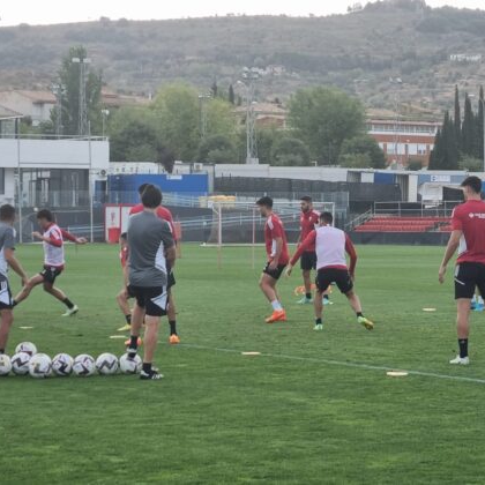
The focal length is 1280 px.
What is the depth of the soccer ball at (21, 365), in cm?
1439.8
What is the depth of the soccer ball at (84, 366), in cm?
1428.1
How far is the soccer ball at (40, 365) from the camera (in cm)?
1416.4
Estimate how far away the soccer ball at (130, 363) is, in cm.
1453.9
